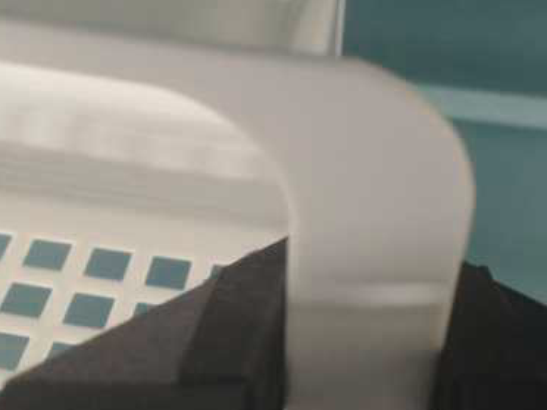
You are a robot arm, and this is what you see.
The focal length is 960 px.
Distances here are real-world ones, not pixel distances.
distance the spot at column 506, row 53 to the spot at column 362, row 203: 28cm
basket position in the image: column 365, row 205
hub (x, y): No hub in view
